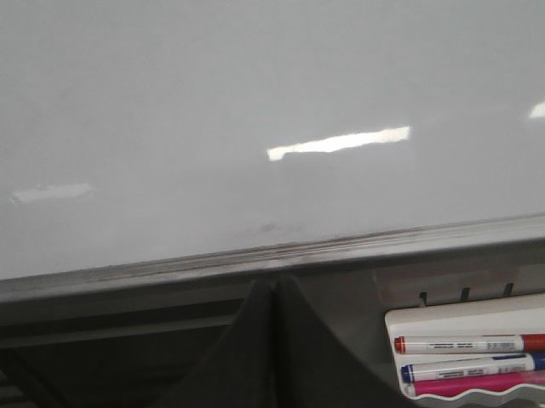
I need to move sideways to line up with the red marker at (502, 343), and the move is 21.2 centimetres right.
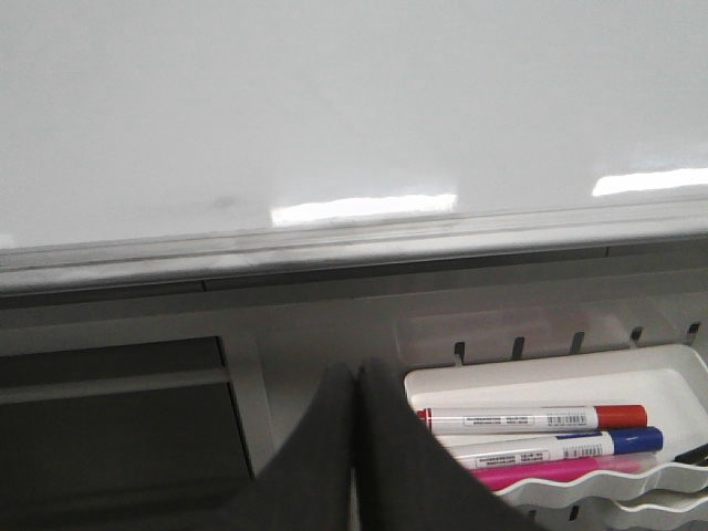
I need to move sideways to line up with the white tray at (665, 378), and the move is 21.5 centimetres right.
